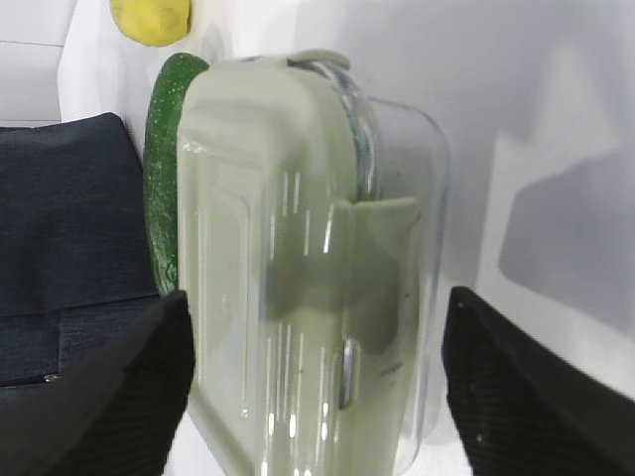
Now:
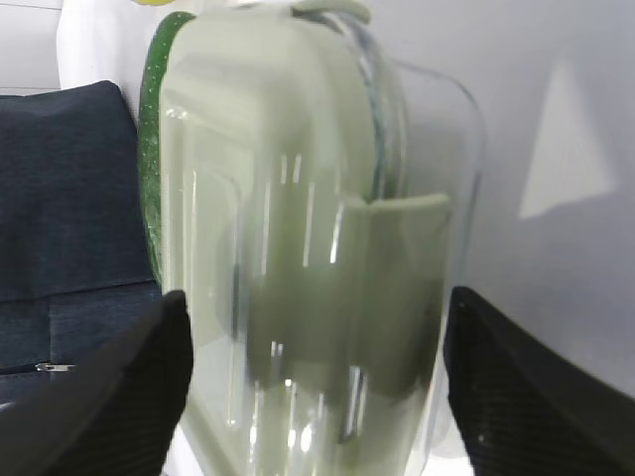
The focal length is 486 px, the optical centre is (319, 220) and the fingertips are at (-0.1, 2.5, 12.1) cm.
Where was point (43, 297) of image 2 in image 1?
[53, 312]
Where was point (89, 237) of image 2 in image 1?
[97, 256]
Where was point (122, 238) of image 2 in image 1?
[127, 256]
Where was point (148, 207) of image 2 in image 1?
[152, 225]
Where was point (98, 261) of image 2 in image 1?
[105, 277]
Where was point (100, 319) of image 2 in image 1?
[107, 332]
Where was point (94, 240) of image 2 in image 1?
[101, 258]
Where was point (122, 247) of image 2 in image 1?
[127, 264]
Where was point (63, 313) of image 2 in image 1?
[71, 326]
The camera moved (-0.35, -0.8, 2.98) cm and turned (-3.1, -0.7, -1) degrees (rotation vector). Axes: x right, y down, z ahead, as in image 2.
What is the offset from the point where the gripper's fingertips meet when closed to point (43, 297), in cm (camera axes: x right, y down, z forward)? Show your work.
Match in image 1: (53, 312)
Lens distortion: small
Corrected for the turn = (53, 312) rotated by (3.1, 0.7, 1) degrees = (62, 280)
Disparity in x = 62 - 43 = 19 px
Pixels from centre = 62 - 319 = -257 px
Depth = (focal length * move right - pixels from centre * move ahead) / disparity = (486 * (-0.35) - (-257) * 2.98) / 19 = (-170.1 - (-765.86)) / 19 = 595.76 / 19 = 31.4 cm
Right of the camera = (x - centre x) * depth / focal length = (43 - 319) * 31.4 / 486 = -17.8 cm
Down from the camera = (y - centre y) * depth / focal length = (297 - 220) * 31.4 / 486 = 5.0 cm
From the fingertips = (right, down, depth) - fingertips = (-17.8, 5.0, 31.4) - (-0.1, 2.5, 12.1) = (-17.7, 2.5, 19.3) cm
If I closed now, would that point be between the fingertips? no
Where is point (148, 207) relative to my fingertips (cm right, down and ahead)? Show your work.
Match in image 1: (152, 225)
Lens distortion: small, but the point shifts too little to triangulate reliably
Estimated depth ≈ 27.6 cm
Right of the camera = (x - centre x) * depth / focal length = (148 - 319) * 27.6 / 486 = -9.7 cm
Down from the camera = (y - centre y) * depth / focal length = (207 - 220) * 27.6 / 486 = -0.7 cm
From the fingertips = (right, down, depth) - fingertips = (-9.7, -0.7, 27.6) - (-0.1, 2.5, 12.1) = (-9.6, -3.2, 15.5) cm
If I closed now, would that point be between the fingertips? no
